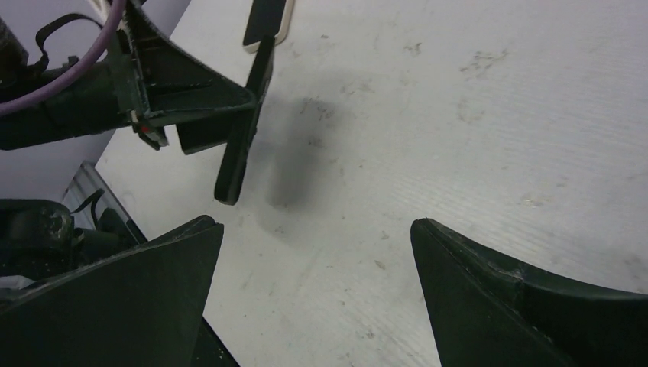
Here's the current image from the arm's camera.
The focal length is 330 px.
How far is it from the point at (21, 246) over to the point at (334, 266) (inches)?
Approximately 13.3 in.

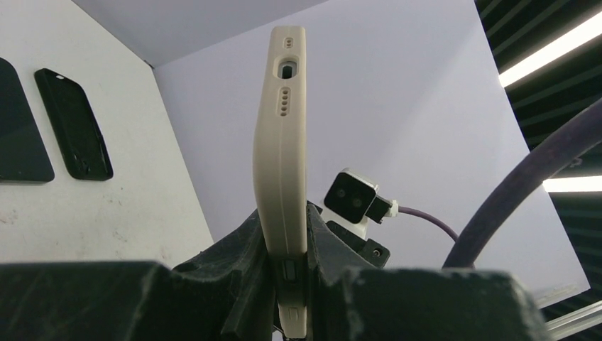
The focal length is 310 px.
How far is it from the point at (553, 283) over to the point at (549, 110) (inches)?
Approximately 70.3 in.

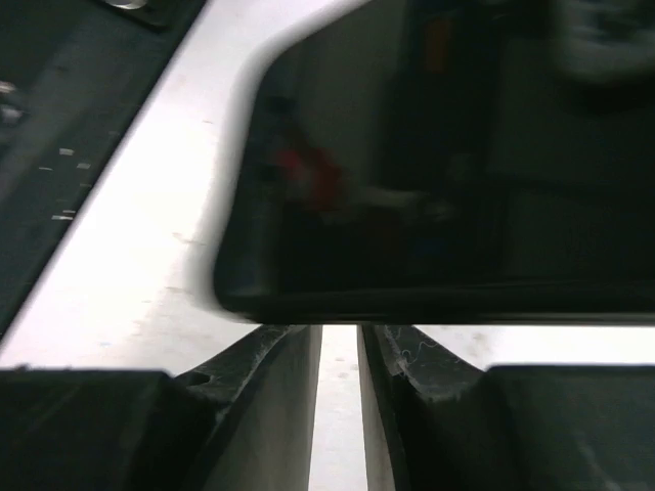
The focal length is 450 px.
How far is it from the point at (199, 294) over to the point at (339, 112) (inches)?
Approximately 9.1 in.

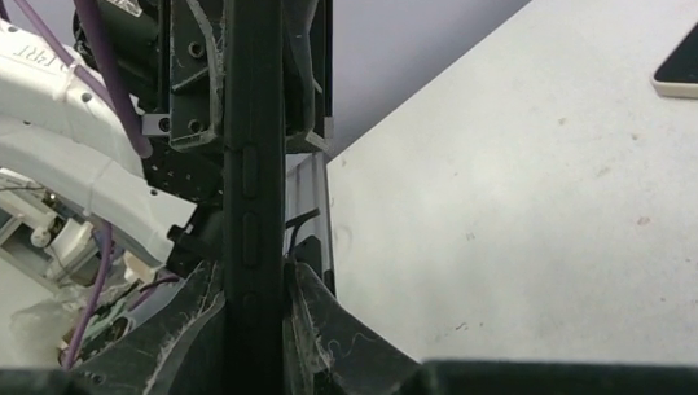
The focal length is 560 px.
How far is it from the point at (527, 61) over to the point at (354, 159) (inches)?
Approximately 8.8 in.

